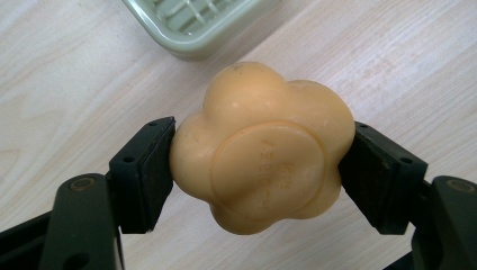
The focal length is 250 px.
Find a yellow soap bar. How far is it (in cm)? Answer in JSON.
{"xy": [260, 146], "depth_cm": 7.5}
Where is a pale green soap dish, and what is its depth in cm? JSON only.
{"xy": [186, 15], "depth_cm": 14.3}
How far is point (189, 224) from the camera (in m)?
0.176
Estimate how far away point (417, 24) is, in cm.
15.1
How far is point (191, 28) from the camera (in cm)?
14.4
